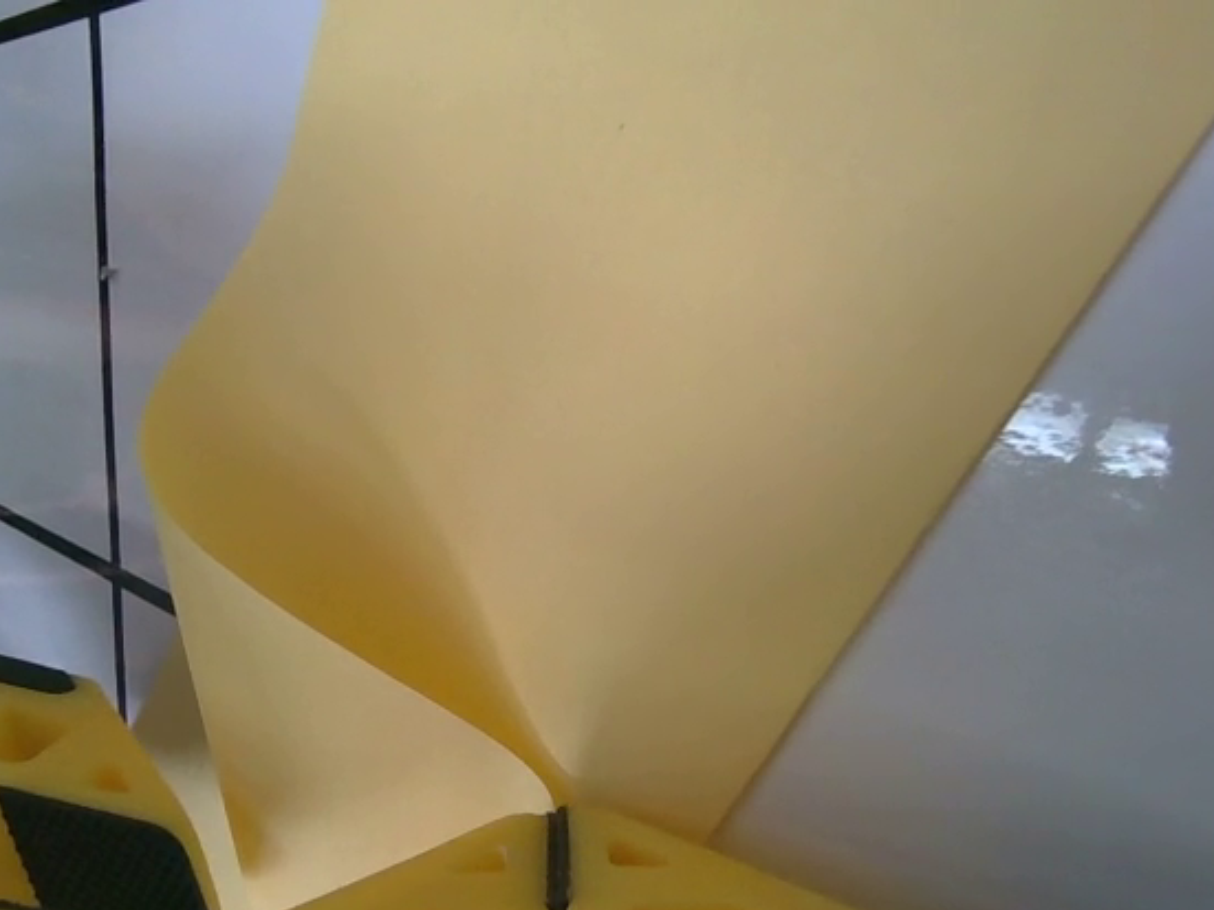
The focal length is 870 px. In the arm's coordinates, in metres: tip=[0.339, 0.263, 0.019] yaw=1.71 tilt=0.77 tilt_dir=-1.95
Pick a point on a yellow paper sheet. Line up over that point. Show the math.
Yellow paper sheet: pixel (633, 313)
Spot straight below the gripper: (600, 835)
Error right in the image ≈ 0.007 m
Error up in the image ≈ 0.058 m
Image right, in the arm's axes = (cos(yaw), sin(yaw)) = (cos(1.71), sin(1.71)) = (-0.139, 0.990)
Image up, in the arm's axes = (-sin(yaw), cos(yaw)) = (-0.990, -0.139)
Move = error right · image right + error up · image up = 0.007 · (-0.139, 0.990) + 0.058 · (-0.990, -0.139) = (-0.058, -0.001) m
Target = tip + move = (0.339, 0.263) + (-0.058, -0.001) = (0.281, 0.262) m
Distance to move = √((-0.058)² + (-0.001)²) = 0.058 m
Already lined up (within 0.02 m)? 0.058 ≥ 0.02, so no
